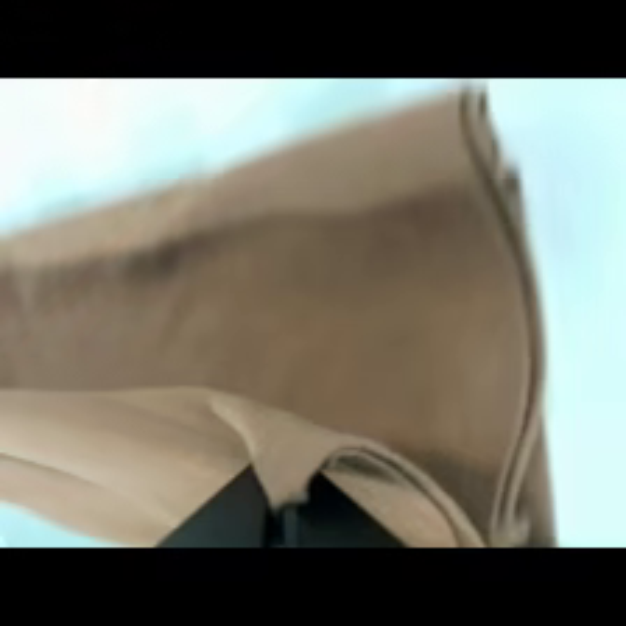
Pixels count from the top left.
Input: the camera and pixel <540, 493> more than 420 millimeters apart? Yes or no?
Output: no
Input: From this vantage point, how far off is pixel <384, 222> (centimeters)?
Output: 20.7 centimeters
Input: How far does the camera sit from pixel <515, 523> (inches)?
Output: 8.3 inches
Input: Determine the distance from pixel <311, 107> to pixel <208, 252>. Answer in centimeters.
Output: 7.2 centimeters
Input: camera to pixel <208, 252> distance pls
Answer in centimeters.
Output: 25.4 centimeters
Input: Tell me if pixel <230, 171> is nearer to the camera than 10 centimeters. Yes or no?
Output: no
